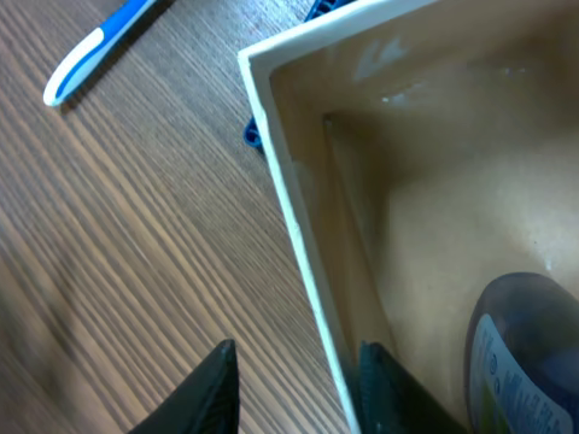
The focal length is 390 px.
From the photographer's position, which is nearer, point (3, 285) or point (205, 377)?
point (205, 377)

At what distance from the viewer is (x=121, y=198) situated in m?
0.21

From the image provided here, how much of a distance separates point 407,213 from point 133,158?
5.52 inches

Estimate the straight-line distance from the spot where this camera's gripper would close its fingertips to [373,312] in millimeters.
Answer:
92

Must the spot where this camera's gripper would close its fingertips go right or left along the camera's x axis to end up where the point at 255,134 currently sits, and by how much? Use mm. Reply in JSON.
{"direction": "left", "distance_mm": 20}

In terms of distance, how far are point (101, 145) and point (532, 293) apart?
0.717ft

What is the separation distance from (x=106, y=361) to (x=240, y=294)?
9.4 centimetres

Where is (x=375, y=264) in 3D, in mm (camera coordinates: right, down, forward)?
(41, 22, 182)

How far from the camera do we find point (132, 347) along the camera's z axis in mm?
223

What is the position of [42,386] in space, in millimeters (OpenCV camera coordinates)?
(-149, 103, 243)

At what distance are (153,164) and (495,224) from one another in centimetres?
16.6

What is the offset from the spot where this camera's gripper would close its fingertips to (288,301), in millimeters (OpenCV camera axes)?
(-5, 8, 101)

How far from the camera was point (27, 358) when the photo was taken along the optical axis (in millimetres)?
243

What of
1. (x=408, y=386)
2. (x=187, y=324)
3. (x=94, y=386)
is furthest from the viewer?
(x=94, y=386)

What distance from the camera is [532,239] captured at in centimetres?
16.4

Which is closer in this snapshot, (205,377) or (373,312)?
(205,377)

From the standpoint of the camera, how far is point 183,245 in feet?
0.68

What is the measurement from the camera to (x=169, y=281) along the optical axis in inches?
8.30

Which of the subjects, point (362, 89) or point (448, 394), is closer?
point (362, 89)

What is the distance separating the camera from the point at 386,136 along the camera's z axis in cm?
17.3

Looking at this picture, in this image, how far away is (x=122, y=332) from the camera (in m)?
0.22

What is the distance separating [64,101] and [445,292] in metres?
0.21

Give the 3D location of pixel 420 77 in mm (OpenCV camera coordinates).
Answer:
(57, -60, 165)

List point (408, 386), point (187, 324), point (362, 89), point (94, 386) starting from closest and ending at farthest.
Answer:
point (408, 386)
point (362, 89)
point (187, 324)
point (94, 386)

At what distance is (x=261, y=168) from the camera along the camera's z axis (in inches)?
7.48

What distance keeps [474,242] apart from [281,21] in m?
0.13

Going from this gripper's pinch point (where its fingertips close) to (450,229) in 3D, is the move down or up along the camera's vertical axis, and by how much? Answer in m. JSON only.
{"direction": "up", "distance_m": 0.029}
